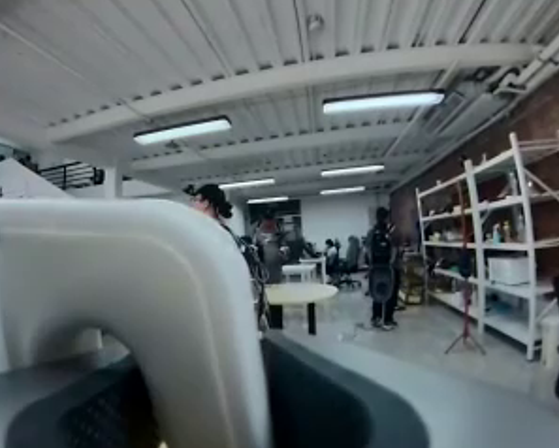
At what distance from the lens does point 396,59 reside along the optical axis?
231.2 cm

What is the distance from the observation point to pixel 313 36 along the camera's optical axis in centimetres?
208.7

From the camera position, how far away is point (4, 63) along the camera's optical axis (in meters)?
1.489

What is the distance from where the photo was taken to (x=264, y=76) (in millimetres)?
2466

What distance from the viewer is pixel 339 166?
501.2cm

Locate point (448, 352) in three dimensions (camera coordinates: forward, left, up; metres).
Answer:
(2.660, -1.717, -1.296)

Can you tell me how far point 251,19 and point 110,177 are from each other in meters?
3.523

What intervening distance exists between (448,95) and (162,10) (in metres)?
2.967

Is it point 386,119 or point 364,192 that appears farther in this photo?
point 364,192

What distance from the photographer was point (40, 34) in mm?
1368

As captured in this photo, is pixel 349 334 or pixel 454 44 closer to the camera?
pixel 454 44

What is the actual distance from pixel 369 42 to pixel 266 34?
949 mm

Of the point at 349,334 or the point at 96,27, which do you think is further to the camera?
the point at 349,334

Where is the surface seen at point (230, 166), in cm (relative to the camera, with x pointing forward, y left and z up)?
(486.7, 84.6, 100.8)

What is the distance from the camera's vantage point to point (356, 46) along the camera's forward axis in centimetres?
227.6

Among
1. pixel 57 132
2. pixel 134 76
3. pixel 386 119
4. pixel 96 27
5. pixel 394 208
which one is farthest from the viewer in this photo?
pixel 394 208

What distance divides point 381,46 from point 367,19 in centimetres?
41.3

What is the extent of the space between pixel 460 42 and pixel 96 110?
12.938 ft

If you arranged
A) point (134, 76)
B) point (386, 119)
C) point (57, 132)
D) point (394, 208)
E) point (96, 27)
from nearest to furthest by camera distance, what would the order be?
point (96, 27) < point (134, 76) < point (57, 132) < point (386, 119) < point (394, 208)

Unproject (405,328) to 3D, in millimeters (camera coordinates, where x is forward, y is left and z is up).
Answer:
(3543, -1621, -1331)

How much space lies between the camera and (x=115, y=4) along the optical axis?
53.17 inches

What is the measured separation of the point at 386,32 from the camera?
210.9 cm

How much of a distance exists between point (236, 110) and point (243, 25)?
1.447 m
